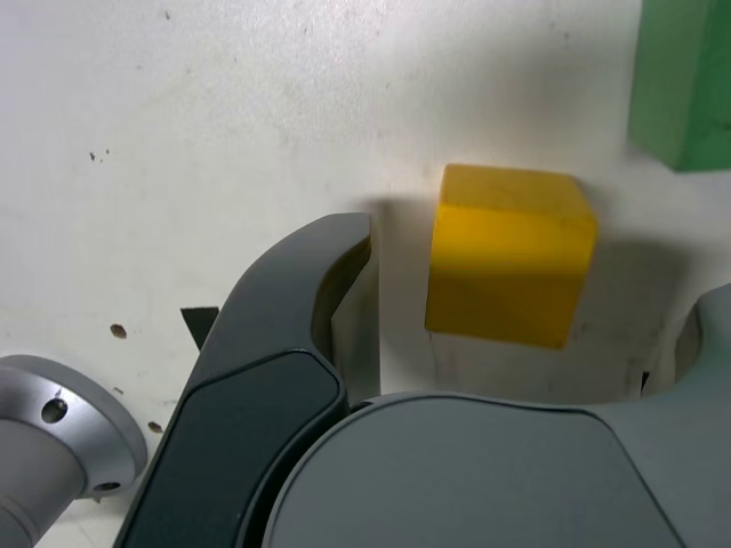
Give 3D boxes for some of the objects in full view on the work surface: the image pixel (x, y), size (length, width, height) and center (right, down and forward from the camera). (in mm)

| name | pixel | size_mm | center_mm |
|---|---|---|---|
| yellow block | [512, 249] | [39, 39, 42] | [41, -9, 136] |

